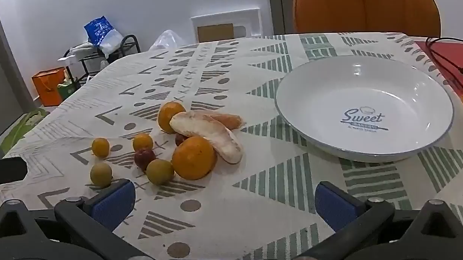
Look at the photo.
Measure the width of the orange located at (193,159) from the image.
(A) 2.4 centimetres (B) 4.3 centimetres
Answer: (B) 4.3 centimetres
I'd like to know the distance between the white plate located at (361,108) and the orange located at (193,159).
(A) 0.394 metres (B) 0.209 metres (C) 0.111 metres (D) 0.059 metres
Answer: (B) 0.209 metres
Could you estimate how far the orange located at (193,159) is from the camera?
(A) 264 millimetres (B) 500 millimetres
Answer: (A) 264 millimetres
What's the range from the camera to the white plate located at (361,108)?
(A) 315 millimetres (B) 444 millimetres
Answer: (A) 315 millimetres
